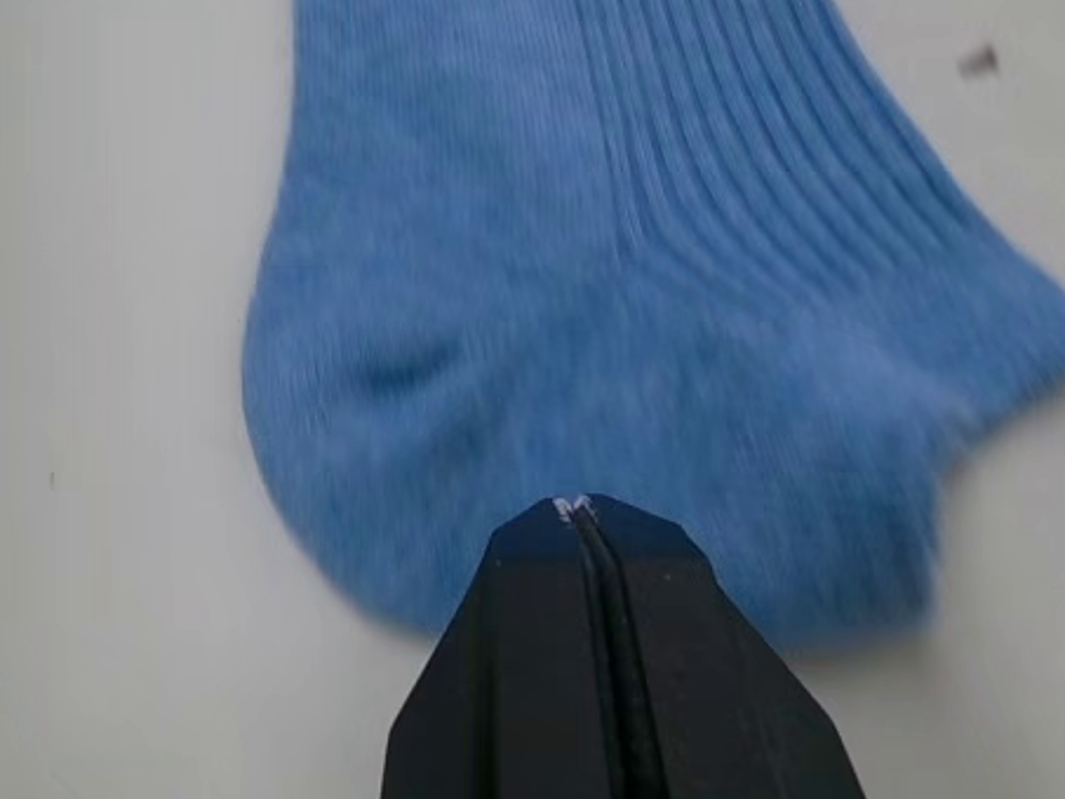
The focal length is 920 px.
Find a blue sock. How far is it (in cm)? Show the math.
Pixel: (619, 236)
Endpoints: (270, 233), (1040, 273)
Size in pixels = √((1040 − 270)² + (273 − 233)²) = 771 px
True size ≈ 9.4 cm
Distance = focal length × true size / size in pixels = 920 × 9.4 / 771 = 11.2 cm
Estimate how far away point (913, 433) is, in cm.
9.7
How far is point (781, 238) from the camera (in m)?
0.110
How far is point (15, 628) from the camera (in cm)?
10.4
